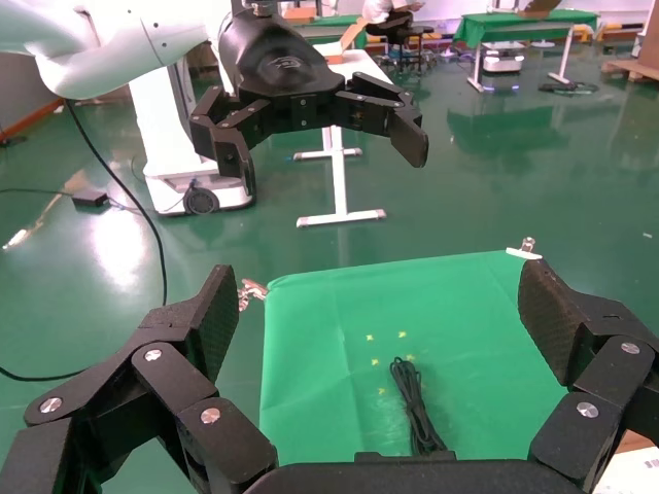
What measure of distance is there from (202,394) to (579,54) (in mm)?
3649

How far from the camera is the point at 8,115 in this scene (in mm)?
2438

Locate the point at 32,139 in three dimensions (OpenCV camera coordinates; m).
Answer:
(-1.337, -0.485, 2.074)

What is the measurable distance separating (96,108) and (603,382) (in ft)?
9.56

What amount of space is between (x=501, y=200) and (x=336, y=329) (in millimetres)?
708

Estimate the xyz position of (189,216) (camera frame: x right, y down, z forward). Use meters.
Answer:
(-0.394, -0.086, 1.293)

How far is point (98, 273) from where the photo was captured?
1074 millimetres

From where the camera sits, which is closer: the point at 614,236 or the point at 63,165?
the point at 614,236

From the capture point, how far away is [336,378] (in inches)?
28.33

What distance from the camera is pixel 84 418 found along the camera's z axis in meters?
0.09

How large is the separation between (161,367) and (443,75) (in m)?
2.82

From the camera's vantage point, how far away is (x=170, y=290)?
3.256 ft

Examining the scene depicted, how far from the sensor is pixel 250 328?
2.786 ft

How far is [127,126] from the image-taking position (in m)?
2.23

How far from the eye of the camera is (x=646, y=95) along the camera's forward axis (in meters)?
2.09

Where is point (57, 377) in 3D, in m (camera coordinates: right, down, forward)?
(-0.473, 0.227, 0.794)

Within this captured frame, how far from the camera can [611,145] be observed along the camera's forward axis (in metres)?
1.56

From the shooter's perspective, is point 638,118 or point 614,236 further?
point 638,118

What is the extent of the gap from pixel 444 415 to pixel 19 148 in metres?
2.12

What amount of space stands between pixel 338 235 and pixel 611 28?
349.9cm

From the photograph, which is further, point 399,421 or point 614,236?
point 614,236

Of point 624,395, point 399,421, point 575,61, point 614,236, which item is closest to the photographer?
point 624,395

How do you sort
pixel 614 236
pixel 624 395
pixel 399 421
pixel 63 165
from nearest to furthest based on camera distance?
pixel 624 395 < pixel 399 421 < pixel 614 236 < pixel 63 165
